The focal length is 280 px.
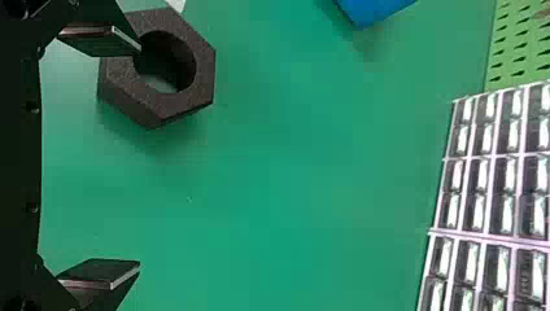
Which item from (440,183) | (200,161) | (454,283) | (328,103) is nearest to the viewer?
(200,161)

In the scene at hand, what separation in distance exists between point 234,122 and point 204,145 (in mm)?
45

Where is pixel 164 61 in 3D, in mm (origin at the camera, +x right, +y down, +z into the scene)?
(-109, -94, 270)

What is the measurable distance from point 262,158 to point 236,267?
0.13 metres

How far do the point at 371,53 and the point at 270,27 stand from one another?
8.52 inches

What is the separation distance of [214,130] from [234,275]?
159 mm

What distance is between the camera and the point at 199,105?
9.34 inches

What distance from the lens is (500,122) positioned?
564 mm

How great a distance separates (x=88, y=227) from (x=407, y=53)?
23.53 inches

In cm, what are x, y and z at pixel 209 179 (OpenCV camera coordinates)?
(-7.0, 2.2, 29.3)

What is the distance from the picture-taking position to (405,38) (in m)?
0.56

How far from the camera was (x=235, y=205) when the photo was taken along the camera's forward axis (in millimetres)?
309

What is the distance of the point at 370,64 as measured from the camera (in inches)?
18.87

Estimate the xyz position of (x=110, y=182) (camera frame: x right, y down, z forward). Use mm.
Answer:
(-142, 21, 238)

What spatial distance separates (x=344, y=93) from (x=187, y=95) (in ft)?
0.90

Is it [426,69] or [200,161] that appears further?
[426,69]

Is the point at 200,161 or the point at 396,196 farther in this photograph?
the point at 396,196

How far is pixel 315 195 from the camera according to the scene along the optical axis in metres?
0.39

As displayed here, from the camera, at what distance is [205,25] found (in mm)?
302

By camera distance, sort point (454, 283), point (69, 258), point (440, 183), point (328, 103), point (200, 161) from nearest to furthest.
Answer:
point (69, 258)
point (200, 161)
point (328, 103)
point (454, 283)
point (440, 183)

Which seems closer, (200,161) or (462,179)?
(200,161)

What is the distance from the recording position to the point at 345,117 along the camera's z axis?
432 mm

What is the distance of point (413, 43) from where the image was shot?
57.5 centimetres
